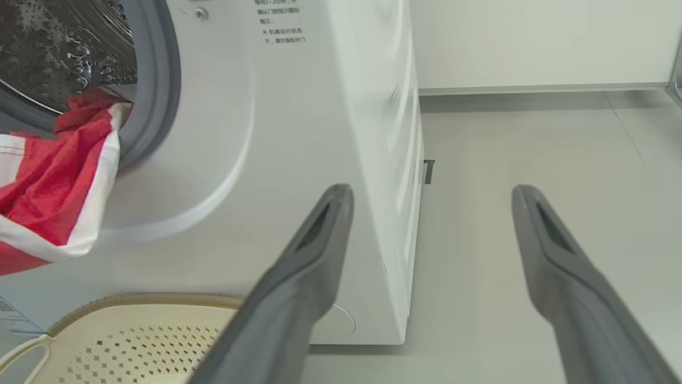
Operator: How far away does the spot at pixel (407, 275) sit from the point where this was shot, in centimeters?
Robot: Around 56.2 cm.
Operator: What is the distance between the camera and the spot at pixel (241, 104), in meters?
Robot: Around 0.344 m.
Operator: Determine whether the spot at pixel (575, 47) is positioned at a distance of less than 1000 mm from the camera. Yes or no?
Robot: Yes.
